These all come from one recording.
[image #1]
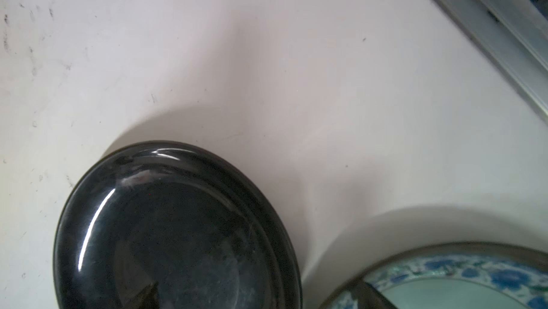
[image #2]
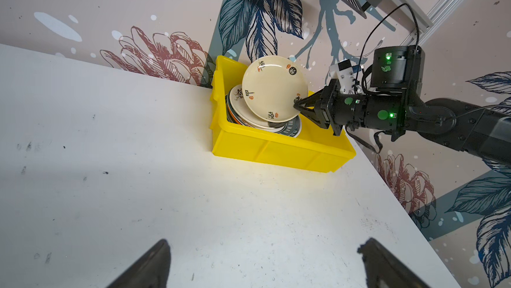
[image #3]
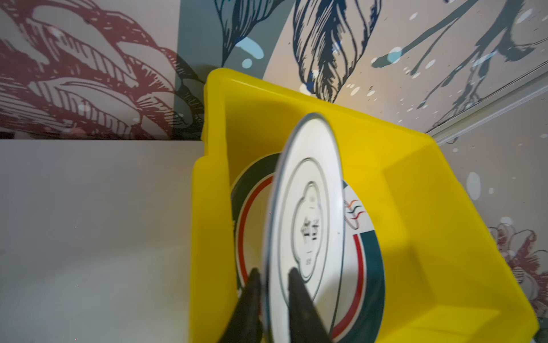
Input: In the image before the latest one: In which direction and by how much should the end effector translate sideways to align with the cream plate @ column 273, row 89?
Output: Probably 0.019 metres to the right.
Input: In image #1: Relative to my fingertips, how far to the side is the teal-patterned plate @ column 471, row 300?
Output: 0.098 metres to the right, roughly.
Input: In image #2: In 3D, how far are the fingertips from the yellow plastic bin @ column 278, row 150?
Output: About 0.342 metres straight-line.
